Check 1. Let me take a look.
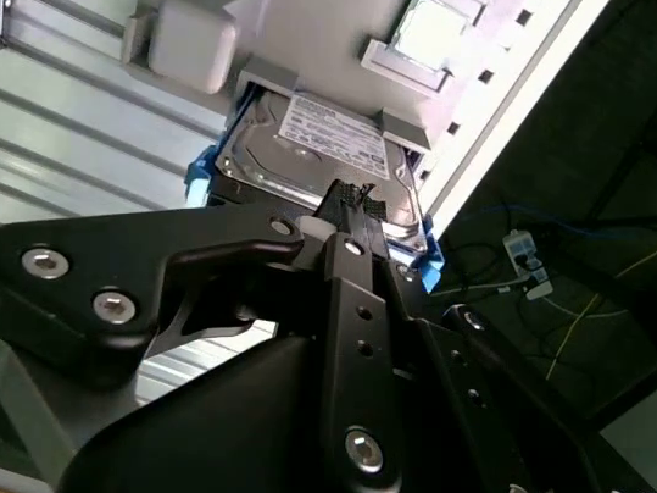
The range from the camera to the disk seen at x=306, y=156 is 22.9 cm.
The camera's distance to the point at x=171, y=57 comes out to 18.2 cm.
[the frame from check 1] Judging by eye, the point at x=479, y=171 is 35.3 cm from the camera.
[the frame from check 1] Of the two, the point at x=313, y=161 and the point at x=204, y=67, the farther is the point at x=313, y=161.
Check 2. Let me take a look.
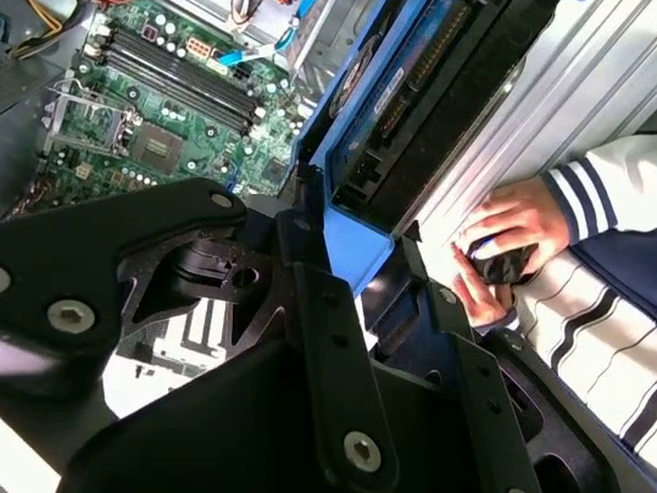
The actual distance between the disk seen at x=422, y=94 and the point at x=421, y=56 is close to 0.9 cm.
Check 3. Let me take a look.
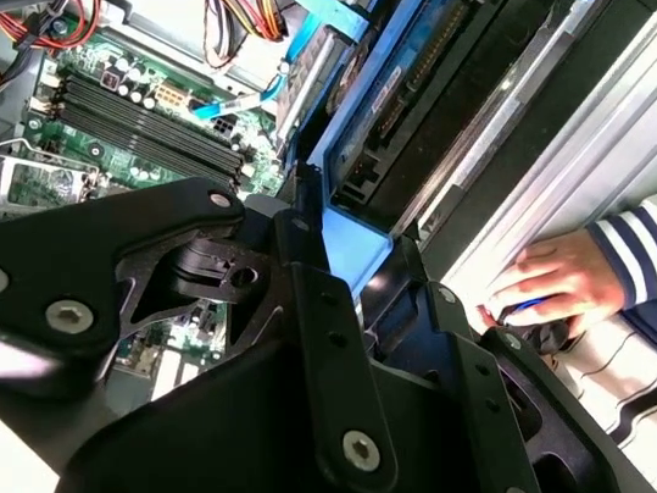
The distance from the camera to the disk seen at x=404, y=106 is 12.8 cm.
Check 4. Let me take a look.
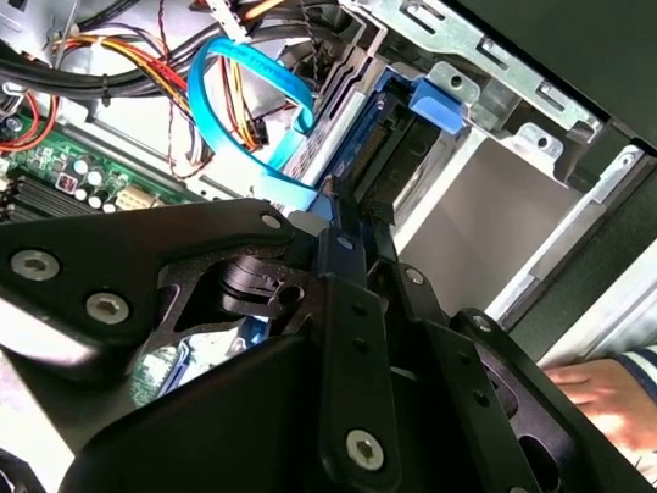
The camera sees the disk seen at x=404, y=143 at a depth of 15.8 cm.
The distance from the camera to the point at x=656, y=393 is 36.2 cm.
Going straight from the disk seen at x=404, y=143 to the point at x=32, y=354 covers 12.3 cm.
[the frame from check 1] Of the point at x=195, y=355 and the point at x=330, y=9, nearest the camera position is the point at x=330, y=9.
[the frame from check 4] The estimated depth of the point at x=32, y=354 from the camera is 6.5 cm.
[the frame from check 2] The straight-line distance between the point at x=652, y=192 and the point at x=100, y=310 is 54.3 cm.
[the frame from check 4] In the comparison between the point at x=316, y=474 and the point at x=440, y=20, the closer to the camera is the point at x=316, y=474.
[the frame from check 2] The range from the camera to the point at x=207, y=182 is 10.9 cm.
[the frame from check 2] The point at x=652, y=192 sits 47.6 cm from the camera.
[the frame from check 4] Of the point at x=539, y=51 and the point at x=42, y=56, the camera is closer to the point at x=539, y=51.
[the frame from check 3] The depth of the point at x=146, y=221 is 8.9 cm.
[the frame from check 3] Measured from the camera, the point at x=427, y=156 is 13.3 cm away.
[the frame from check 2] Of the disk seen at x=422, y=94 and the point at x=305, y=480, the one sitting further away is the disk seen at x=422, y=94.
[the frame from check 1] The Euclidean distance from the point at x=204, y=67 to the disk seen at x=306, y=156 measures 6.4 cm.
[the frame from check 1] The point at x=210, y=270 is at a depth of 9.5 cm.
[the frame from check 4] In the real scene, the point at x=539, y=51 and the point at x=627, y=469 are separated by 10.2 cm, point to point.
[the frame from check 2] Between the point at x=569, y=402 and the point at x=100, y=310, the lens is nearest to the point at x=100, y=310.
